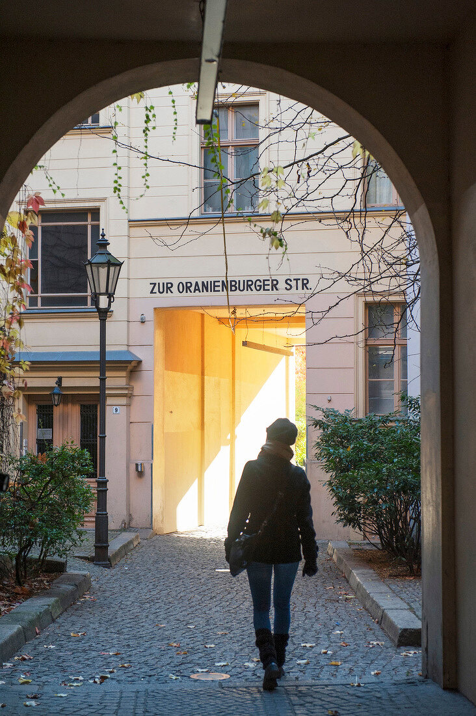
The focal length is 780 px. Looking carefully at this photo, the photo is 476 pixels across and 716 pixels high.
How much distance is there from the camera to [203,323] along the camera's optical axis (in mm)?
18078

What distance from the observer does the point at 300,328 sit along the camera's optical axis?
64.7 ft

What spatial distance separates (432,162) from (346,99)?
2.24 feet

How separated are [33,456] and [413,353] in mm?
6610

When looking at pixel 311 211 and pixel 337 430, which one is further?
pixel 311 211

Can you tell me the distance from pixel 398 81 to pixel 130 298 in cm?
1086

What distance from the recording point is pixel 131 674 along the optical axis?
577 centimetres

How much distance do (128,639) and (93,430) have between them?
8.91 metres

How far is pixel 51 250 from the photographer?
15805 millimetres

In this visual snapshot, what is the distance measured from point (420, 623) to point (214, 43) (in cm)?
498

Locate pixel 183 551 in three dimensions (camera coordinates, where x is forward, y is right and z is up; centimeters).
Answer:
(1325, -93, -328)

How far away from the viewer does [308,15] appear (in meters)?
4.66

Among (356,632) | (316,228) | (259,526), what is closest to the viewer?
(259,526)

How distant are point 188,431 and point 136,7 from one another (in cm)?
1298

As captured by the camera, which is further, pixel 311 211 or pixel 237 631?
pixel 311 211

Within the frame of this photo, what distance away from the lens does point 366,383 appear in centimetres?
1485

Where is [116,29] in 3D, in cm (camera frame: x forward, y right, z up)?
(485, -75, 204)

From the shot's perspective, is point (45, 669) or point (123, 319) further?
point (123, 319)

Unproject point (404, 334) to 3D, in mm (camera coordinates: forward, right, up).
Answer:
(15266, 3246, 464)

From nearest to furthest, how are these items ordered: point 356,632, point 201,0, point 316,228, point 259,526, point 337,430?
1. point 201,0
2. point 259,526
3. point 356,632
4. point 337,430
5. point 316,228

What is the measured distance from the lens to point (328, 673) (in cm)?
571

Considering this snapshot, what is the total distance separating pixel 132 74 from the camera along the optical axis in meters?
5.09

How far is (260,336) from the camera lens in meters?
19.9
